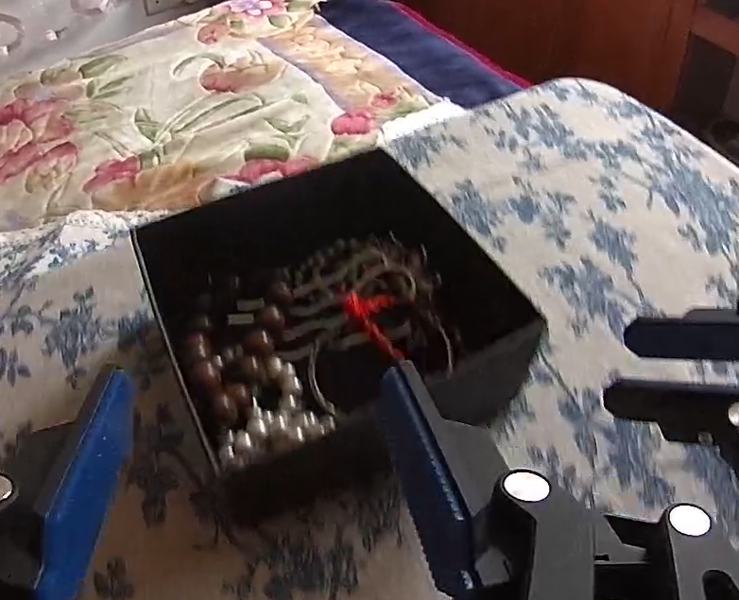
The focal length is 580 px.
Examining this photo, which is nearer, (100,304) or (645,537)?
(645,537)

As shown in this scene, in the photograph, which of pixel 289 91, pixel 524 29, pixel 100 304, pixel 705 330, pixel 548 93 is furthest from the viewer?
pixel 524 29

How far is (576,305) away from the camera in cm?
28.8

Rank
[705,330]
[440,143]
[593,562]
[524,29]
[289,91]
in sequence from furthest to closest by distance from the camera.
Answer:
[524,29] → [289,91] → [440,143] → [705,330] → [593,562]

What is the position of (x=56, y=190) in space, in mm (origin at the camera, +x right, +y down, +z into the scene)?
(-480, -163, 791)

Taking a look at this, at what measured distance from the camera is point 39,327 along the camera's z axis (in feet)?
0.884

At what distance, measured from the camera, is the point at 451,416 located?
21.8 cm

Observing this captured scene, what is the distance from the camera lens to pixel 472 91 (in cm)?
97.9

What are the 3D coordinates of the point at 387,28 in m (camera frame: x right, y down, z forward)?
(0.055, -0.570, 1.143)

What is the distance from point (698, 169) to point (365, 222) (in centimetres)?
26.1

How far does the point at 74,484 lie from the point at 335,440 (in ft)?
0.366

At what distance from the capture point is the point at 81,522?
0.262 feet

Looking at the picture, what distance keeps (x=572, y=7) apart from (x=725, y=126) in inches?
22.82

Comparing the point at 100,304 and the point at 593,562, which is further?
the point at 100,304

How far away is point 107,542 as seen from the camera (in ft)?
0.658

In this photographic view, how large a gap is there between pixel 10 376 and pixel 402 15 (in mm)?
1170

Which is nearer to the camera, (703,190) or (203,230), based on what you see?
(203,230)

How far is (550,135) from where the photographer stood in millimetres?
390

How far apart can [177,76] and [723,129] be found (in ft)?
4.773

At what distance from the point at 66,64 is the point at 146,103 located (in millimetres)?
308

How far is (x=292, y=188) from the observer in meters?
0.266

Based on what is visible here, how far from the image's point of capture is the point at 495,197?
34.4 cm

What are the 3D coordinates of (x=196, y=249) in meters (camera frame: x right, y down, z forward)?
(-0.079, -0.023, 0.258)
